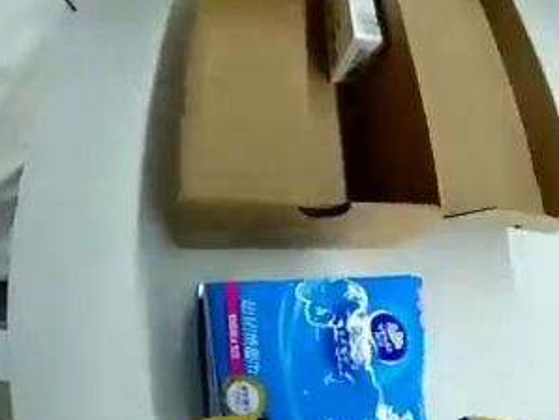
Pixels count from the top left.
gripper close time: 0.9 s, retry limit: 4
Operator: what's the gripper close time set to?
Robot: 0.9 s
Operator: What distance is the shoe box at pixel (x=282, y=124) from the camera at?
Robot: 32.2cm from the camera.
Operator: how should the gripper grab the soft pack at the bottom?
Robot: Gently by its sides, without crushing it.
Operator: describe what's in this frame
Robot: An open brown cardboard box with a small whitish item in it sits on a white surface, with a blue plastic-wrapped pack in front of it.
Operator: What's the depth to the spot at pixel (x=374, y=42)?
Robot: About 29.3cm from the camera.
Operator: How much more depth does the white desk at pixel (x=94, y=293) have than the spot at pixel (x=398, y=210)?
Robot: That's about 3.6cm.
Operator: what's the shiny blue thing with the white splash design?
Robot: It's a plastic-wrapped pack of tissues.
